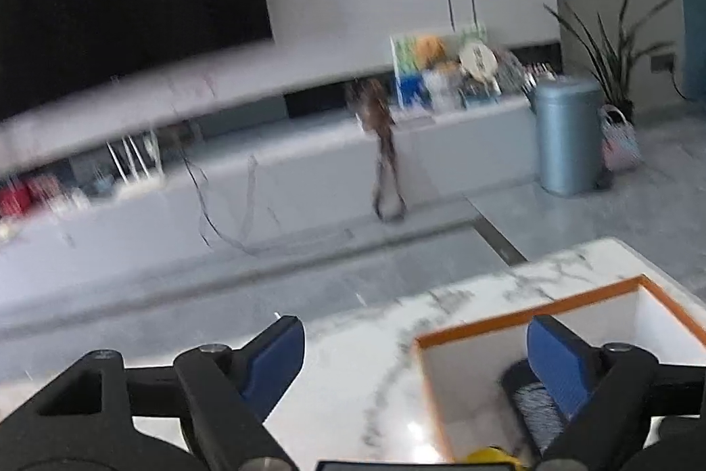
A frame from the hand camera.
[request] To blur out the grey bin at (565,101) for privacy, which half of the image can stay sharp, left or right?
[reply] left
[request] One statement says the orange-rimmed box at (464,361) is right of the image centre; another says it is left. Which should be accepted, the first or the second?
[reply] the first
